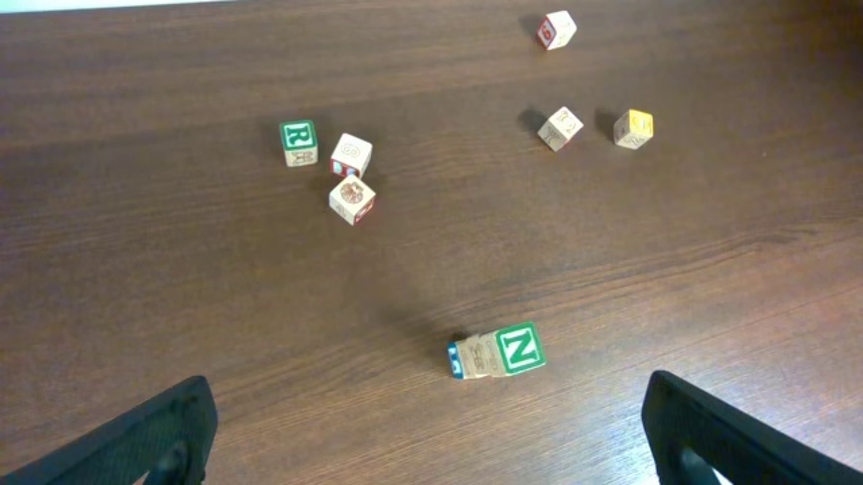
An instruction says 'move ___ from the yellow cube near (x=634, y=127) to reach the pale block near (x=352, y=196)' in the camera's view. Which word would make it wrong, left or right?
Right.
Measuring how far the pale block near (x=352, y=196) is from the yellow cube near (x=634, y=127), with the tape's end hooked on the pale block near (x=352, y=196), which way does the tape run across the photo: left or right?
Right.
